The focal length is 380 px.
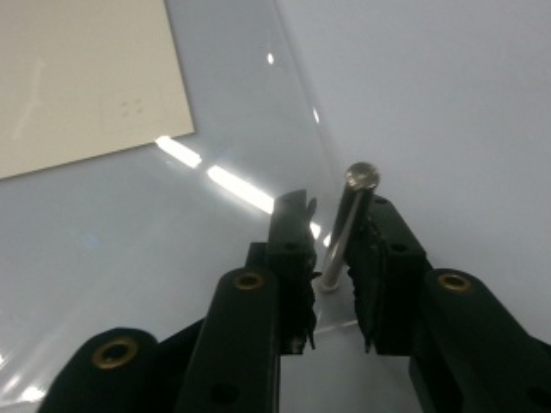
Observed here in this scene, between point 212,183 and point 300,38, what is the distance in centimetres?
9.4

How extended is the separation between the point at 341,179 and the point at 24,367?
126 millimetres

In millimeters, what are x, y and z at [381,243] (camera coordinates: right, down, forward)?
(23, 8, 79)

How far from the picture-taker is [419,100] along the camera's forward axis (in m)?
0.169

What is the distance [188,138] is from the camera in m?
0.162

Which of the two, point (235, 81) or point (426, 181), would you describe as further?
point (235, 81)

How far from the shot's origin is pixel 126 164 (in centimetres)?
15.7

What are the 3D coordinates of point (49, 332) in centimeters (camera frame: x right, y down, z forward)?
(-7.5, 4.2, 12.7)

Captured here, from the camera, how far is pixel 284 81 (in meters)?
0.177

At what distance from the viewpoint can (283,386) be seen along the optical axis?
0.380 ft

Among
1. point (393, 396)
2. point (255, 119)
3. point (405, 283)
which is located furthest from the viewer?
point (255, 119)

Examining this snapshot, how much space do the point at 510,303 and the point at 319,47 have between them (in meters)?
0.143

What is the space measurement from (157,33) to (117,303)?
138 mm

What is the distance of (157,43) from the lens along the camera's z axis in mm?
191

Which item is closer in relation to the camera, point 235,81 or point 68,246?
point 68,246

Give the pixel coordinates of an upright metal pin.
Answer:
(348, 226)

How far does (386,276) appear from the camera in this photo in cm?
7.4

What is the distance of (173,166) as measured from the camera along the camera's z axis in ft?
0.511
